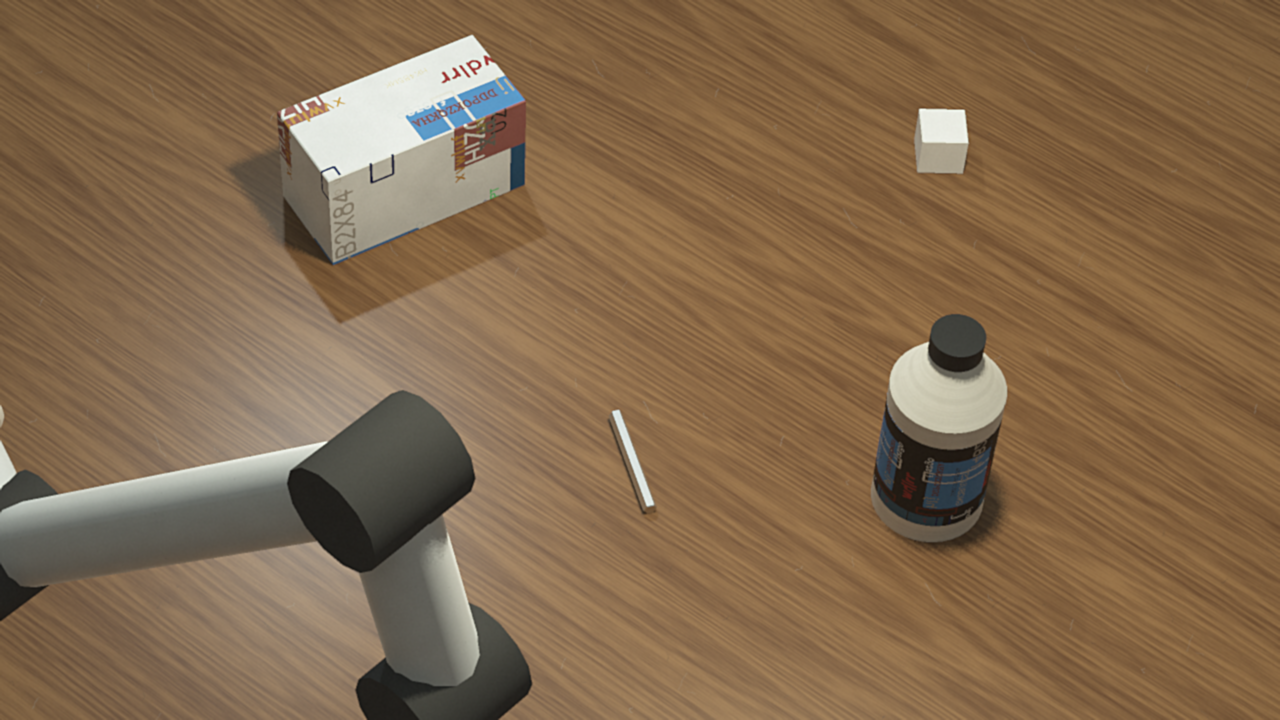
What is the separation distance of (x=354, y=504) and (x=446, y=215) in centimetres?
57.9

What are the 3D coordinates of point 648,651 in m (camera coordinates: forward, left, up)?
(1.593, -0.005, -0.159)

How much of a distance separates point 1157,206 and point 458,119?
44.1 centimetres

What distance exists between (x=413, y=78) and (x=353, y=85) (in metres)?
0.04

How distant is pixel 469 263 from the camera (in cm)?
176.6

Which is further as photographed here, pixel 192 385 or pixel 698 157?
pixel 698 157

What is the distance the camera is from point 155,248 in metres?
1.76

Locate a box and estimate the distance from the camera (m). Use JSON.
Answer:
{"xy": [402, 148], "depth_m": 1.721}

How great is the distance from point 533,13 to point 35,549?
0.63 meters

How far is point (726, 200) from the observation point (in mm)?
1808

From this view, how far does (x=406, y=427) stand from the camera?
124.9 centimetres

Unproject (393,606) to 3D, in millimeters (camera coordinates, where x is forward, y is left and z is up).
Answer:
(1284, 109, -109)

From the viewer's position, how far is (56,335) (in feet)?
5.63

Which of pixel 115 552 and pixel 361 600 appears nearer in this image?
pixel 115 552

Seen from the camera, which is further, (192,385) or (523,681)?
(192,385)

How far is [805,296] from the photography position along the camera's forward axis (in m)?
1.76

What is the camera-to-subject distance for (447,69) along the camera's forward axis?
176.4cm

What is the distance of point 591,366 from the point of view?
171.9 centimetres
